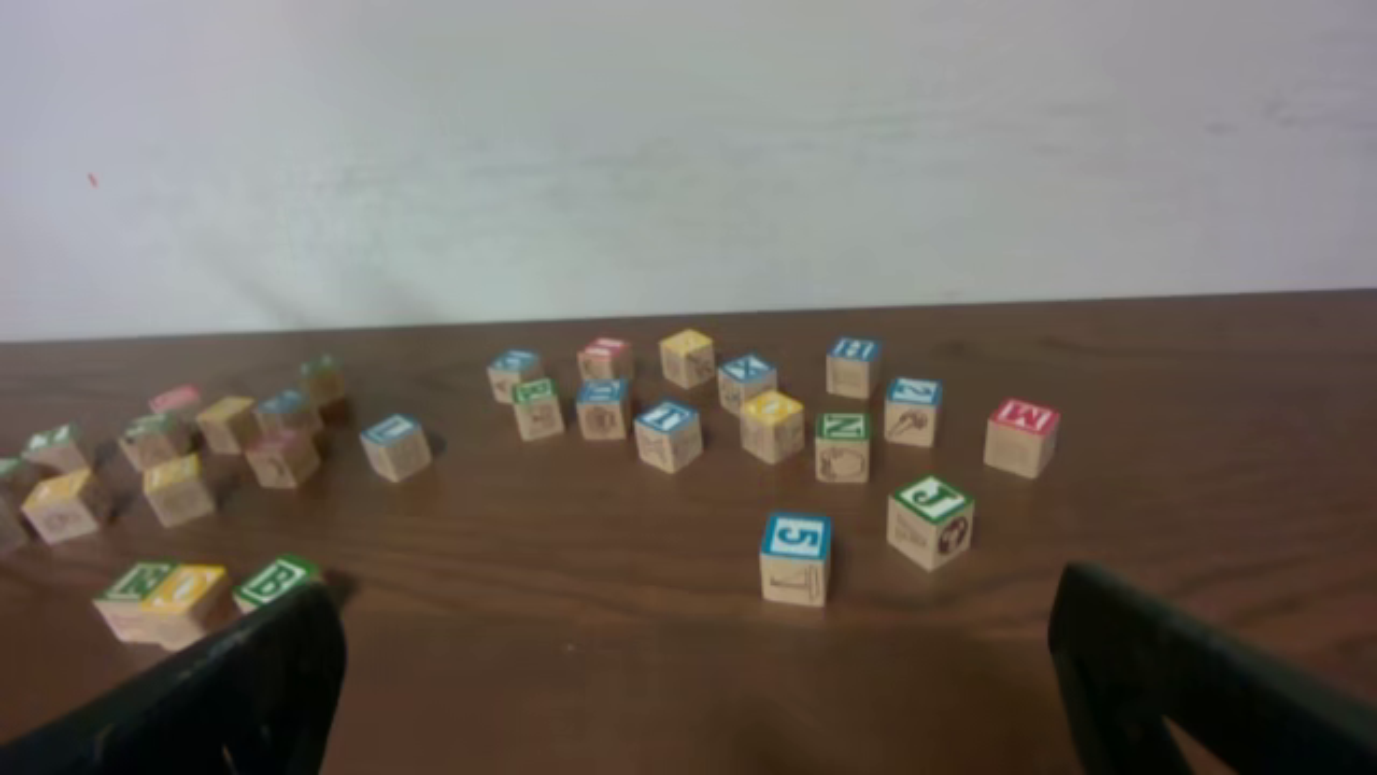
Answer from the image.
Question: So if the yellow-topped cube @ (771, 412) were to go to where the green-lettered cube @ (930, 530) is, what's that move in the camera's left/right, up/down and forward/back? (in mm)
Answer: right 64 mm; down 52 mm; back 96 mm

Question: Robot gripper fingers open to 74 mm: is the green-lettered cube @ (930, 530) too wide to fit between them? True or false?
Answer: false

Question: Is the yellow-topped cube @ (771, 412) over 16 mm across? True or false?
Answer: true

